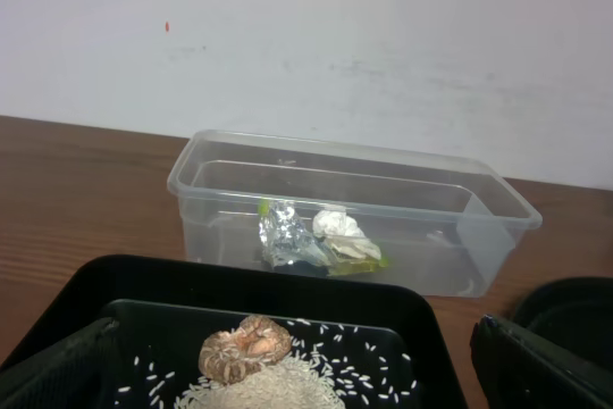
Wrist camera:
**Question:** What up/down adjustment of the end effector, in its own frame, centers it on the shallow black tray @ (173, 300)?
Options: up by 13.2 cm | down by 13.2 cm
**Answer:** down by 13.2 cm

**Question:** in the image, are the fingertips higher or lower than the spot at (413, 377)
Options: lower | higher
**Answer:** higher

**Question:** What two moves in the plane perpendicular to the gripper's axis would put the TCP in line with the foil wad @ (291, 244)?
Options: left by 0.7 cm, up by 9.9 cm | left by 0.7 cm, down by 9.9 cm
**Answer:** left by 0.7 cm, down by 9.9 cm

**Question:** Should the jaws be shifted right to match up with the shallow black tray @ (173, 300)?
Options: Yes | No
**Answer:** No

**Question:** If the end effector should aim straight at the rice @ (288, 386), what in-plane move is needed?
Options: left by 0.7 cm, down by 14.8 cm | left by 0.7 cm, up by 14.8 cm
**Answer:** left by 0.7 cm, down by 14.8 cm

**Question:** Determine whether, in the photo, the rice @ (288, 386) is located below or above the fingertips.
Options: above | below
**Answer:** below

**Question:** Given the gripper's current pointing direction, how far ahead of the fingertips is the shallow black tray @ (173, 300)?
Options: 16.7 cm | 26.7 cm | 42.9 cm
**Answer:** 16.7 cm

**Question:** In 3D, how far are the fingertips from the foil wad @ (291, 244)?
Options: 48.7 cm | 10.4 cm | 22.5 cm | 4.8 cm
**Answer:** 22.5 cm

